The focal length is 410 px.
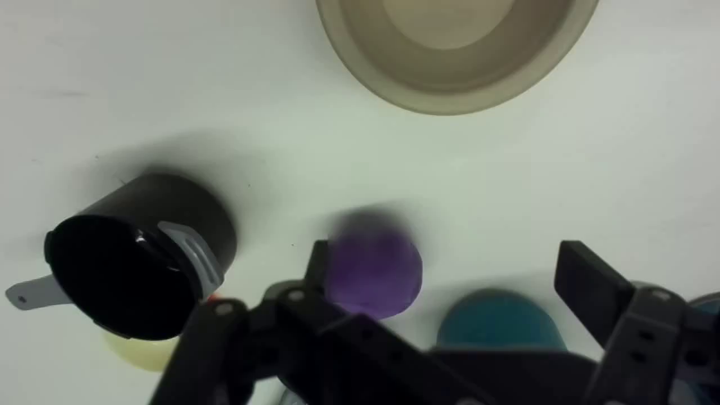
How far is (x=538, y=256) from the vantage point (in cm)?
34.6

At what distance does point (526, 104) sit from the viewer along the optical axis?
0.946 ft

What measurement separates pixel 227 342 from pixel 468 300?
309mm

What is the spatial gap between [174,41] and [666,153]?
0.358 m

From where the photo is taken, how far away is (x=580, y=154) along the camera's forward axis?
0.302 m

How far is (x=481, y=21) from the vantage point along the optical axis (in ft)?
0.865

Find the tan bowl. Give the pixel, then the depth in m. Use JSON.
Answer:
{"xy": [449, 90], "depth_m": 0.251}

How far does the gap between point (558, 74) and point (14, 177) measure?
0.445 metres

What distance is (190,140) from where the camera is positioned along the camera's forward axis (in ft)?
1.068

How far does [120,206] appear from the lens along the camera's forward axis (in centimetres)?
27.6

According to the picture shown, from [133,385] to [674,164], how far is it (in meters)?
0.581

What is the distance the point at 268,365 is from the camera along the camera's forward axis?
0.115 metres

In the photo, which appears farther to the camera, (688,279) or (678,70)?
(688,279)

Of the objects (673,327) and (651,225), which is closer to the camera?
(673,327)

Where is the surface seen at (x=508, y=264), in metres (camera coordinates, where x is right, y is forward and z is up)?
(0.125, 0.353, -0.051)

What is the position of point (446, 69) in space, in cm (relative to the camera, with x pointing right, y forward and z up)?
(5.4, 26.5, 8.7)

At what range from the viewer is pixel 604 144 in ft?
0.973

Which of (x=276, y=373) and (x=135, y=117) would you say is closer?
(x=276, y=373)
